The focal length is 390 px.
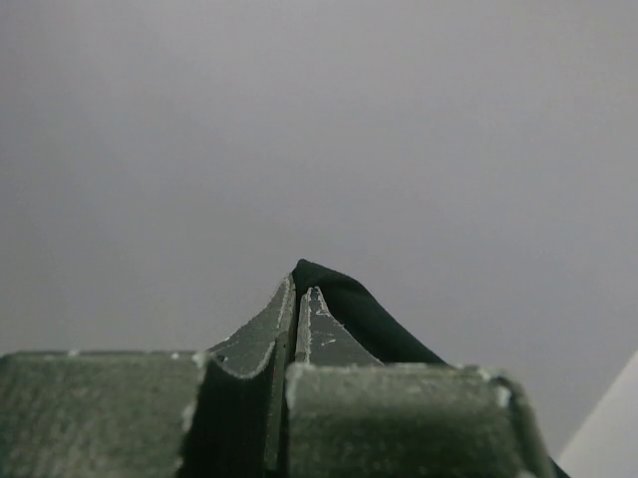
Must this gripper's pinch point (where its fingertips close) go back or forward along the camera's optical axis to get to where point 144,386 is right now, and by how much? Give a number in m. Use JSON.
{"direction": "back", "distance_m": 0.117}

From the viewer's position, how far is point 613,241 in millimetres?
679

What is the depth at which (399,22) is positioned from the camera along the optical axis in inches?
18.46

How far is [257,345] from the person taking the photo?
0.08 m

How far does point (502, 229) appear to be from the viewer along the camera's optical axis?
60.8 cm

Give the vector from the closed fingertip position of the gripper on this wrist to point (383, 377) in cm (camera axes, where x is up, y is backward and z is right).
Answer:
(0.6, 11.7, 1.1)

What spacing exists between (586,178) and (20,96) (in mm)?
805

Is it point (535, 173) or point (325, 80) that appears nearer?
point (325, 80)

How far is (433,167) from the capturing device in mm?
528

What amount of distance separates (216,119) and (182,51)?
0.09 meters

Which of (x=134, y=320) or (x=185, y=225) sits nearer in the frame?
(x=185, y=225)

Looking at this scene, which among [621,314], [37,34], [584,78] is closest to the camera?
[37,34]

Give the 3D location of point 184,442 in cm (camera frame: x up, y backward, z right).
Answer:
(-1.8, -3.4, -1.2)

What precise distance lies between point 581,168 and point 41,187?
2.570 ft

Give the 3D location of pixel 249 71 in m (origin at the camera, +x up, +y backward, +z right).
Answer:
(0.204, -0.464, -0.081)

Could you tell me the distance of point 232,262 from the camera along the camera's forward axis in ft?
1.79

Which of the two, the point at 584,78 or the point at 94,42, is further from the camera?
the point at 584,78

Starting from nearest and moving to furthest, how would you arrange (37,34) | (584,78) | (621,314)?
(37,34), (584,78), (621,314)

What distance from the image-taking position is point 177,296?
0.59 m

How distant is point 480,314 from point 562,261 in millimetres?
172

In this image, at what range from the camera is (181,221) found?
52.4 centimetres

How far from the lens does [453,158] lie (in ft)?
1.75

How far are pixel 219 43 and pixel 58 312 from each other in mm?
447

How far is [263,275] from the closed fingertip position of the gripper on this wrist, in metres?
0.41

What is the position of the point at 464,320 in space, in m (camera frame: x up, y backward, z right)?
(-0.132, -0.653, 0.246)

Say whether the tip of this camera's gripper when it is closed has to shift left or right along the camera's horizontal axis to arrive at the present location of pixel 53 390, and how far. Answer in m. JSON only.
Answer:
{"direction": "left", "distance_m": 0.016}

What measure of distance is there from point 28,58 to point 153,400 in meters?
0.59
